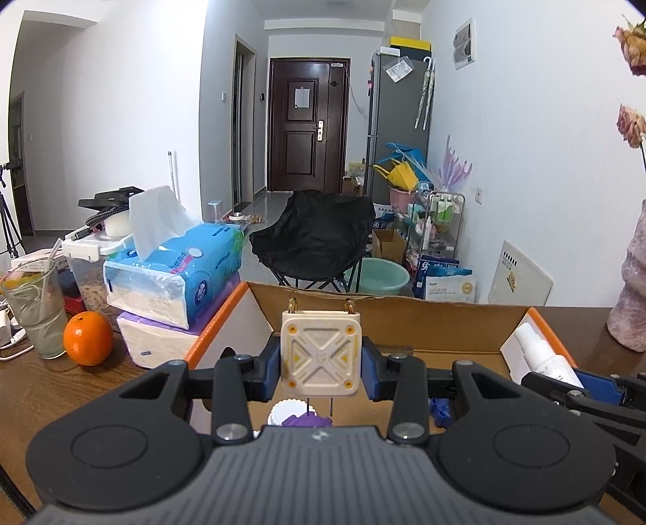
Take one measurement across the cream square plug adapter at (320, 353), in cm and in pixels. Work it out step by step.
True span ≈ 3.4 cm
Edges: (281, 352), (361, 355)
Span in pixels = √((361 - 281)² + (355 - 352)²) = 80 px
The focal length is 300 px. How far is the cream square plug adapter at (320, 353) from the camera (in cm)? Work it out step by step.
Depth = focal length × true span / span in pixels = 300 × 3.4 / 80 = 12.8 cm
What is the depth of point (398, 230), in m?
2.362
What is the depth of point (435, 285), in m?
1.504
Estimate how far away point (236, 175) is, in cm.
334.9
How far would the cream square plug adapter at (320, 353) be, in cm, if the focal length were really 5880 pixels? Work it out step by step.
Depth = focal length × true span / span in pixels = 5880 × 3.4 / 80 = 249.9 cm
